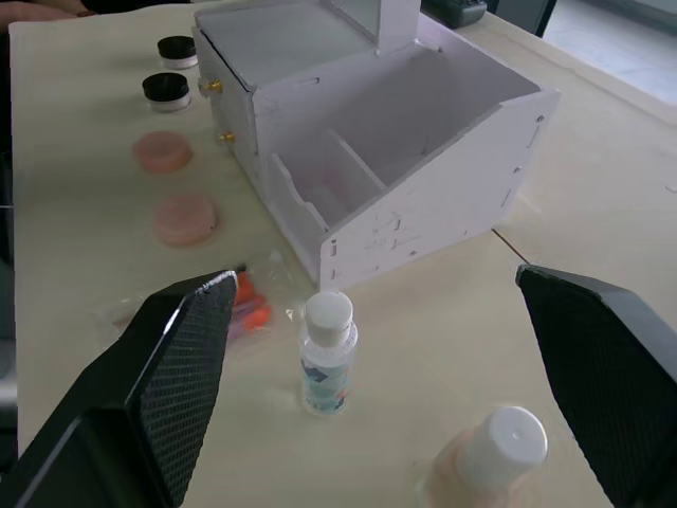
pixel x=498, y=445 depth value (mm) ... 159
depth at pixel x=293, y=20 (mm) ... 387
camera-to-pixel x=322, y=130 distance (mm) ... 350
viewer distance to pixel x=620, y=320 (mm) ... 66
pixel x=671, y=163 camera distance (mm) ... 475
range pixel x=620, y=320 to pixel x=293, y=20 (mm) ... 401
